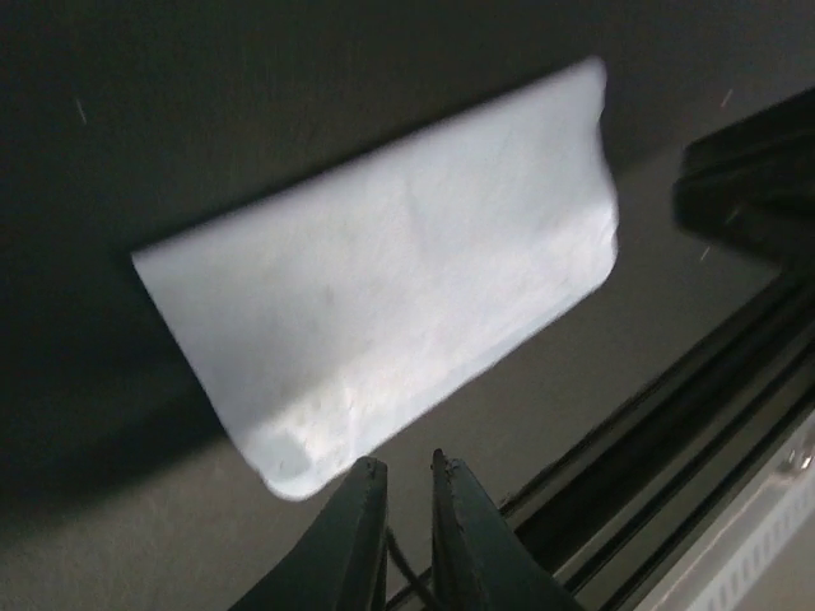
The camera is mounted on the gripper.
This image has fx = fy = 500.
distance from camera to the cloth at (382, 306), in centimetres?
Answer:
13.1 centimetres or so.
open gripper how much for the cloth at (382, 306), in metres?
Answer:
Roughly 0.071 metres.
